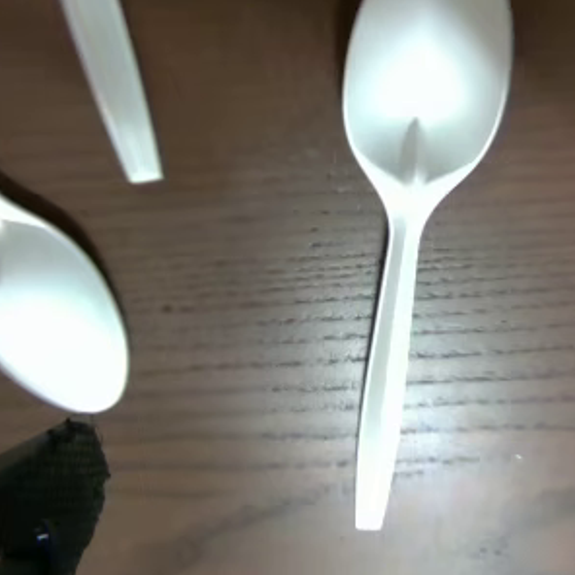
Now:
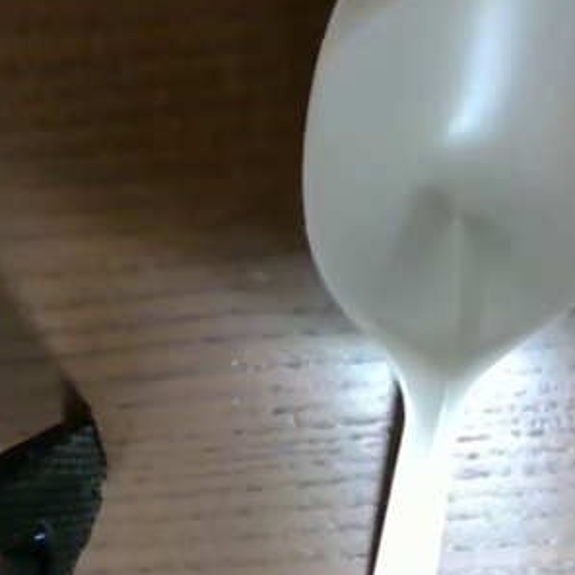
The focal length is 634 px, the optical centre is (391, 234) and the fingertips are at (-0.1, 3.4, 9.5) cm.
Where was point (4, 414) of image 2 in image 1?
[159, 240]
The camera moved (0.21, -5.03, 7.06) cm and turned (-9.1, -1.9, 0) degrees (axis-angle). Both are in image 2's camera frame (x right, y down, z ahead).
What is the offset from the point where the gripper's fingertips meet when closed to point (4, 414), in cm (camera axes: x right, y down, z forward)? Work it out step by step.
Match in image 1: (159, 240)
Lens distortion: small
Without the rotation = (159, 240) rotated by (9.1, 1.9, 0) degrees = (180, 139)
Parallax in y = 139 - 414 = -275 px
Pixels from centre = 139 - 234 = -95 px
Depth = (focal length · move down - pixels from centre · move ahead) / parallax = (634 · (-5.03) - (-95) · 7.06) / (-275) = (-3189.02 - (-670.7)) / (-275) = -2518.32 / (-275) = 9.2 cm
Right of the camera = (x - centre x) · depth / focal length = (4 - 391) · 9.2 / 634 = -5.6 cm
Down from the camera = (y - centre y) · depth / focal length = (414 - 234) · 9.2 / 634 = 2.6 cm
From the fingertips = (right, down, depth) - fingertips = (-5.6, 2.6, 9.2) - (-0.1, 3.4, 9.5) = (-5.5, -0.8, -0.3) cm
If I closed now, would that point be between the fingertips? no
